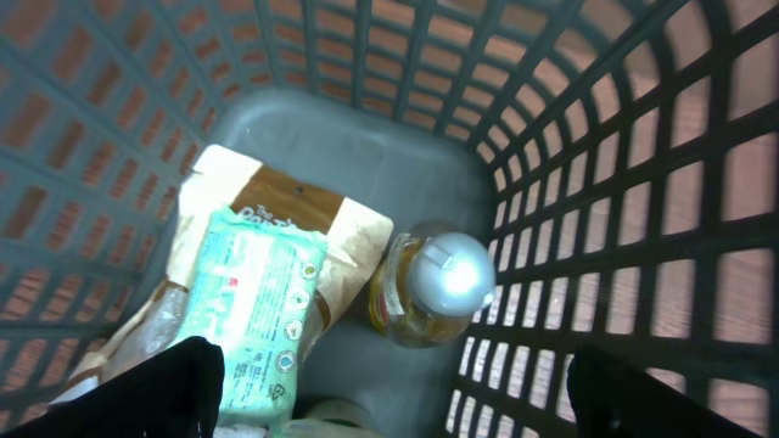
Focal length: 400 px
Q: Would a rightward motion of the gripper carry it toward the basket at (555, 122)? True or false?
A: true
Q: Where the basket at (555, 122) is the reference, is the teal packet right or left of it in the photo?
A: left
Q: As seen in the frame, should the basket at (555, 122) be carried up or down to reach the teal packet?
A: down
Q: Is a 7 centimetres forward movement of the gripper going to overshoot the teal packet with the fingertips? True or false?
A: false
